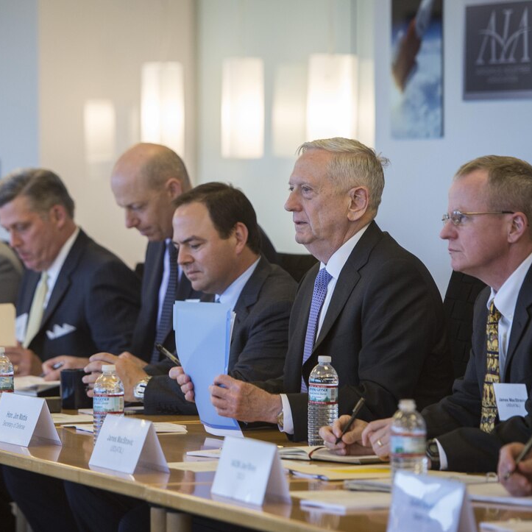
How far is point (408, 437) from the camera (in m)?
4.397
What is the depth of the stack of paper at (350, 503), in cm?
430.8
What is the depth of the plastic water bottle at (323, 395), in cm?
553.2
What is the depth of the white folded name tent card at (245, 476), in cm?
450.6
